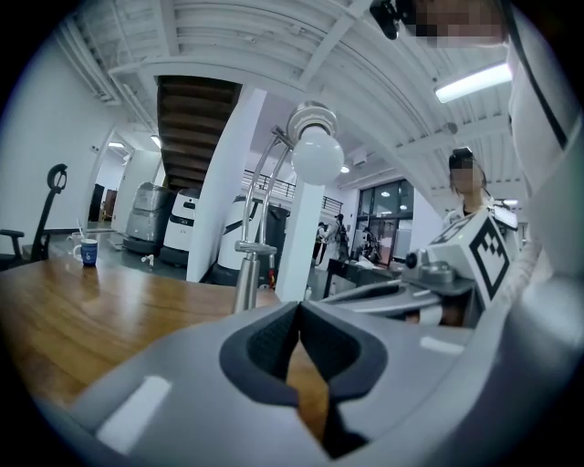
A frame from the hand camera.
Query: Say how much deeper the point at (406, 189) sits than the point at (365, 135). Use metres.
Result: The point at (406, 189) is farther by 3.06 meters.
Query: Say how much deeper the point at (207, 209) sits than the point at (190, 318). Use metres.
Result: The point at (207, 209) is farther by 0.83 meters.
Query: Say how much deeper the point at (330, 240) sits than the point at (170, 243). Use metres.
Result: The point at (330, 240) is farther by 1.82 meters.
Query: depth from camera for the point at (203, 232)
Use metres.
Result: The depth is 1.11 meters.
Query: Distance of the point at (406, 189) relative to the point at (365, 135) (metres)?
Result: My estimate is 4.79 meters.
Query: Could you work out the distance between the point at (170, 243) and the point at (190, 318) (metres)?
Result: My estimate is 1.82 meters.
